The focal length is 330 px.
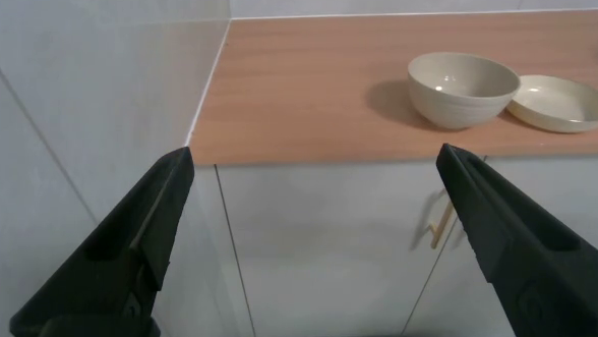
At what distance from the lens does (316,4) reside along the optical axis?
84.8 cm

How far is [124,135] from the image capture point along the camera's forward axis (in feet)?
0.876

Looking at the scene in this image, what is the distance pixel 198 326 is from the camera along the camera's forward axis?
48.6cm

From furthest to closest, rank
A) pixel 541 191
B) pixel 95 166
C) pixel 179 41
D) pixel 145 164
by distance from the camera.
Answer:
pixel 541 191 → pixel 179 41 → pixel 145 164 → pixel 95 166

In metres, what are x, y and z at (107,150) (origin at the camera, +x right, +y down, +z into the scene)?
(-0.144, -0.014, 0.244)

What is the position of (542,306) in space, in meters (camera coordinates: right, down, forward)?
(0.057, 0.033, 0.078)

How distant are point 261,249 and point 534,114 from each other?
0.477m

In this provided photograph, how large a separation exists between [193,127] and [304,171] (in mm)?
165

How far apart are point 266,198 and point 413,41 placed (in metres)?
0.504

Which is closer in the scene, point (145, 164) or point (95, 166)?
point (95, 166)

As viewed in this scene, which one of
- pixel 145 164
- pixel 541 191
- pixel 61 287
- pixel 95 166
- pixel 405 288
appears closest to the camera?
pixel 61 287

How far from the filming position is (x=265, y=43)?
70.3 centimetres

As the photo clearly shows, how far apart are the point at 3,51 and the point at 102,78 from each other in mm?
80

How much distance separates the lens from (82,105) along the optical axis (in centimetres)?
21.6

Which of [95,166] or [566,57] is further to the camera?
[566,57]

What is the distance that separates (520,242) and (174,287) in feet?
1.219

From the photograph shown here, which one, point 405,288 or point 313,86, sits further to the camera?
point 405,288

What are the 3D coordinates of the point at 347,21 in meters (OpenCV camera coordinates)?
(0.119, -0.365, 0.830)

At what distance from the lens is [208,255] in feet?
1.780

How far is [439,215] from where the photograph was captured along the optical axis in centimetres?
55.6

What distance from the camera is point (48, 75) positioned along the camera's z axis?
0.609ft

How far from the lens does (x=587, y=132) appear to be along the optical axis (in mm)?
471

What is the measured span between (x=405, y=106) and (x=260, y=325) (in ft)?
2.306
